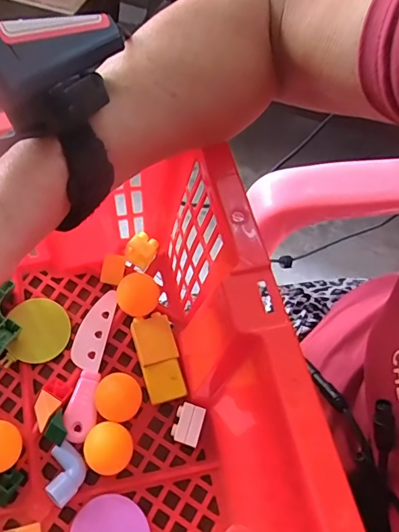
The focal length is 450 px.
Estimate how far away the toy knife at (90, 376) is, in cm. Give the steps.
Edge pixels: (104, 294), (76, 443)
Real size across the view ~ 12.8 cm
Size in pixels = sqrt((104 - 76)**2 + (443 - 294)**2) = 152 px
Distance from the camera = focal length * real size / size in pixels = 450 * 12.8 / 152 = 37.9 cm
